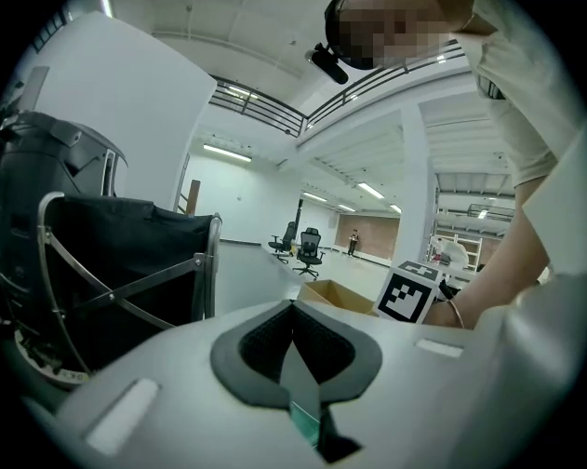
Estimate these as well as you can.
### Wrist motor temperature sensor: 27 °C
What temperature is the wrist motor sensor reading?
27 °C

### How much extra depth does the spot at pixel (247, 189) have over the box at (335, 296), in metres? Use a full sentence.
With the box at (335, 296) set to zero depth, the spot at pixel (247, 189) sits at 2.40 meters.

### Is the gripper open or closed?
The gripper looks open, with a gap between its two fingers.

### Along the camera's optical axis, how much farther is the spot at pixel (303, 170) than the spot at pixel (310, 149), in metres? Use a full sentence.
Along the optical axis, the spot at pixel (303, 170) lies beyond the spot at pixel (310, 149) by 1.81 meters.

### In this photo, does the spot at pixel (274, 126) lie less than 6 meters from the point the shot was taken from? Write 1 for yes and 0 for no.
1

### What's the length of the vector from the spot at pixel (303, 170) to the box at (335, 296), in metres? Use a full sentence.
The spot at pixel (303, 170) and the box at (335, 296) sit about 4.04 meters from each other.

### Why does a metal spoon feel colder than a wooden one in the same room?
Metal conducts heat away from your hand faster than wood does.

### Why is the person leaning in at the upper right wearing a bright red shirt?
The person's shirt isn't red; it is a pale, whitish colour.

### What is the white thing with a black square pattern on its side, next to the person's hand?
A cube with a printed marker

